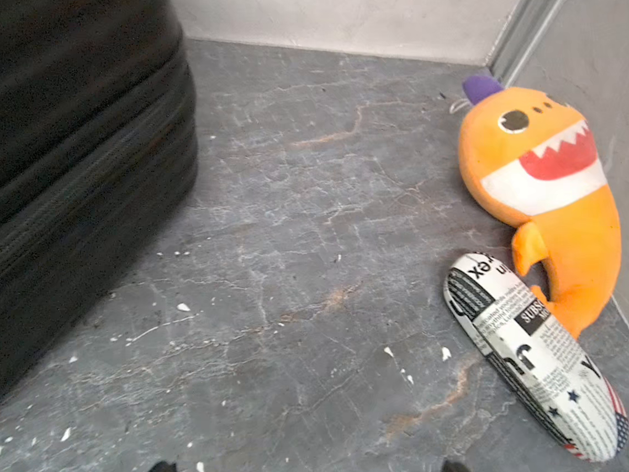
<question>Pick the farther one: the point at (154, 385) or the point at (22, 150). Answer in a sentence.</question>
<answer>Measured from the camera, the farther of the point at (154, 385) and the point at (22, 150) is the point at (154, 385).</answer>
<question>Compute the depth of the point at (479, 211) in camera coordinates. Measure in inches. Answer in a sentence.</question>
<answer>In this image, the depth of the point at (479, 211) is roughly 15.0 inches.</answer>
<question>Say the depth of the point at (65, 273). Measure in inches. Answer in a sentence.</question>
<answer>The point at (65, 273) sits 8.7 inches from the camera.</answer>
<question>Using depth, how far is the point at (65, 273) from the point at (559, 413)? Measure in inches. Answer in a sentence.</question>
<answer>Going straight from the point at (65, 273) to the point at (559, 413) covers 13.0 inches.</answer>
